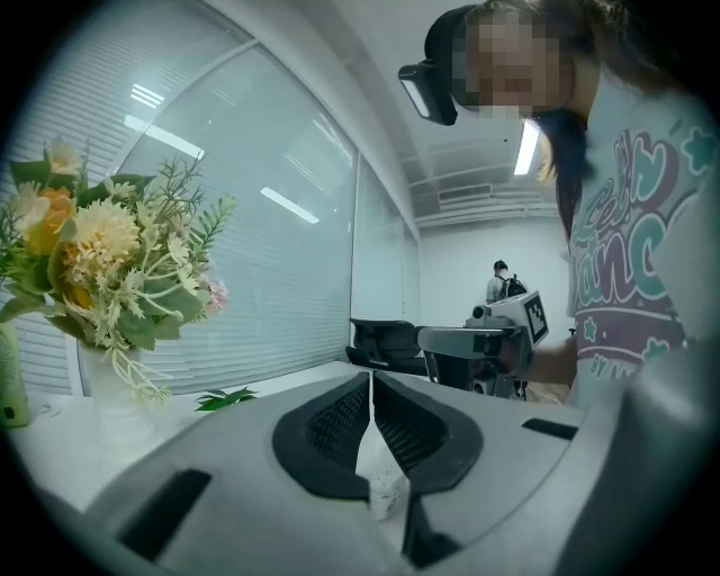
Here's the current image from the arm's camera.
Of pixel 395,133 and pixel 315,185, the more distant from the viewpoint is pixel 395,133.
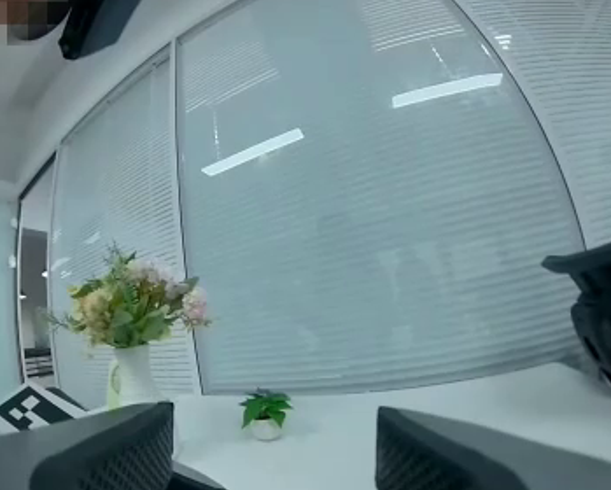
Of pixel 186,270 and the small potted plant at 265,406, the more distant from the viewpoint is pixel 186,270.
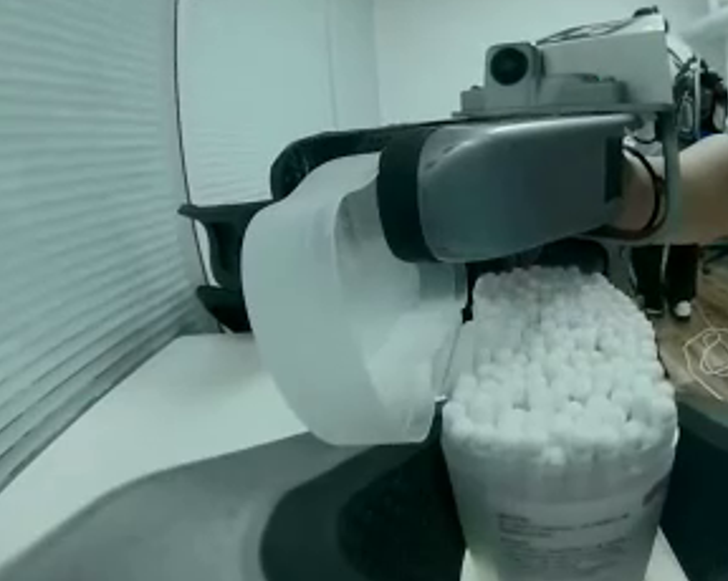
Of pixel 345,89 and pixel 388,94, the more distant from the viewpoint is pixel 388,94.
